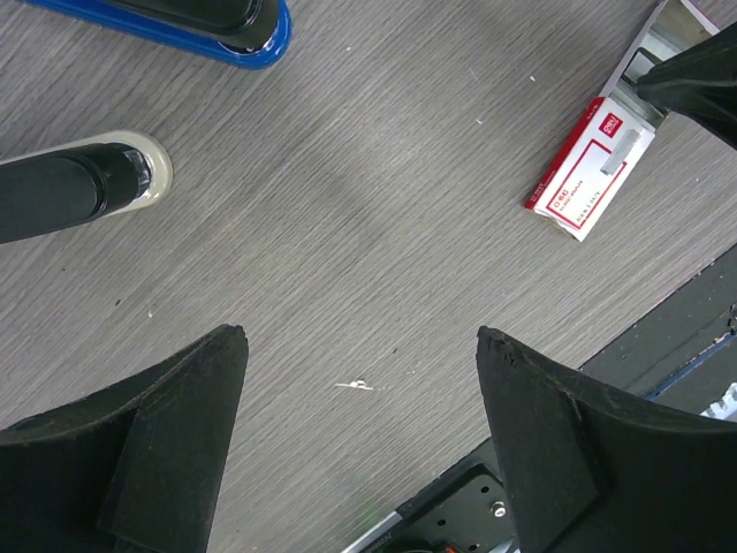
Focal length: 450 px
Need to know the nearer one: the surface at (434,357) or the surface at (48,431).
The surface at (48,431).
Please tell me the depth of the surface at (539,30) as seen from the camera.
22.4 cm.
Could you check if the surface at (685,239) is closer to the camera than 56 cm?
Yes.
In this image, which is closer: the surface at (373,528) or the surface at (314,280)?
The surface at (314,280).
